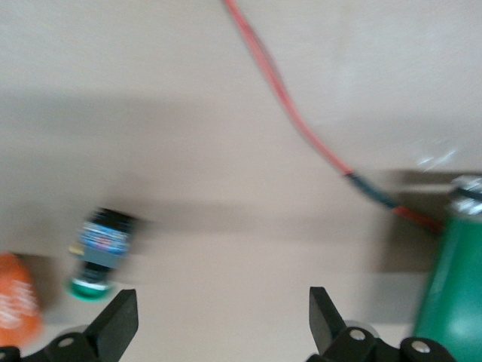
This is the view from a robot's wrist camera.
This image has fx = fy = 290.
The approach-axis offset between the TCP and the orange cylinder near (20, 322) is 95 mm.
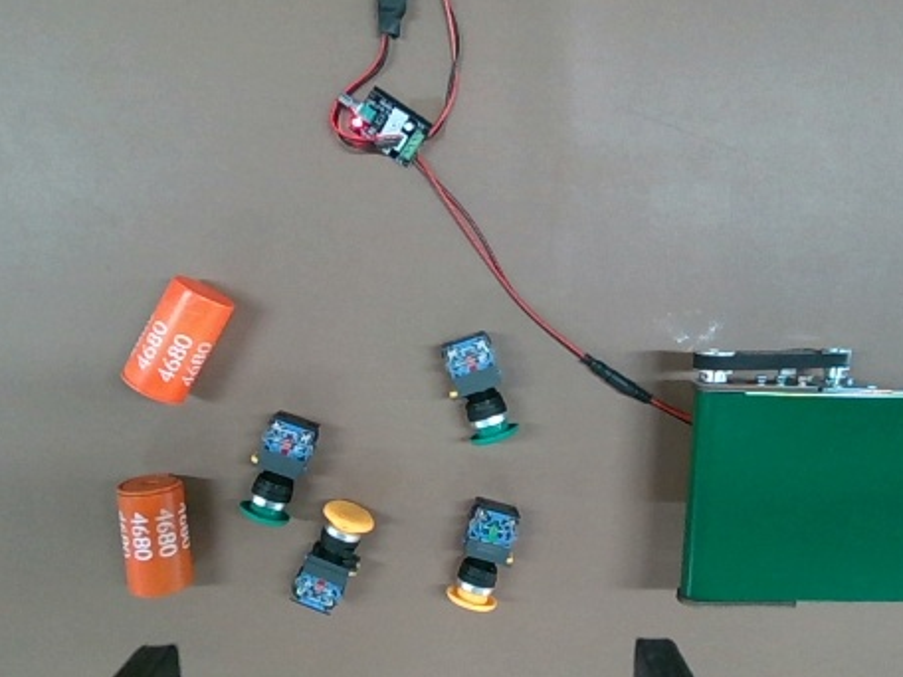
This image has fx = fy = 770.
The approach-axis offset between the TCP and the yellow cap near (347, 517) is 390 mm.
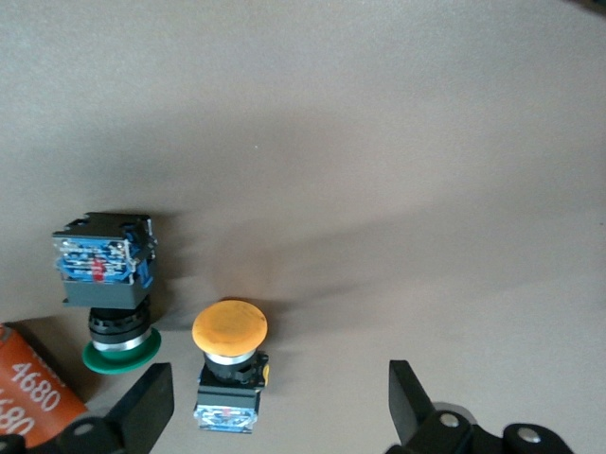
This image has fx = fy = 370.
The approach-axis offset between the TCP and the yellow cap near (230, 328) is 26 mm.
